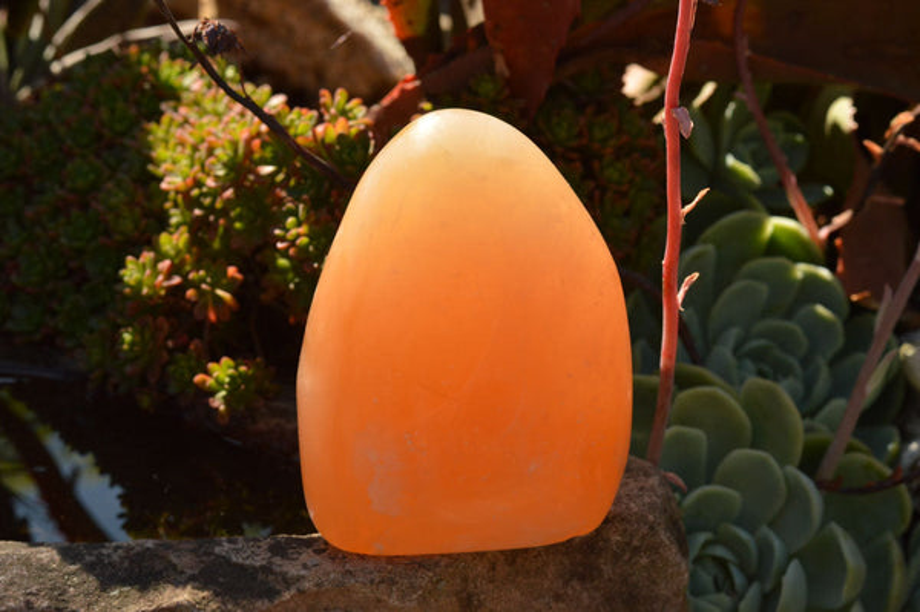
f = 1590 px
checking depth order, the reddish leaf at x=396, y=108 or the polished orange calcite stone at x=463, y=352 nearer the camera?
the polished orange calcite stone
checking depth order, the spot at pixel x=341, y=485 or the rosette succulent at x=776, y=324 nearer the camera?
the spot at pixel x=341, y=485
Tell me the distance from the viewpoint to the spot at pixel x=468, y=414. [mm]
about 442 millimeters
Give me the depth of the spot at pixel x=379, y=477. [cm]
about 44.6 centimeters
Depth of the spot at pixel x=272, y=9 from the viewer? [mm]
about 746 millimeters
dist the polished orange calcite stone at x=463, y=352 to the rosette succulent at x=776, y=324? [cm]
about 19.4 centimeters
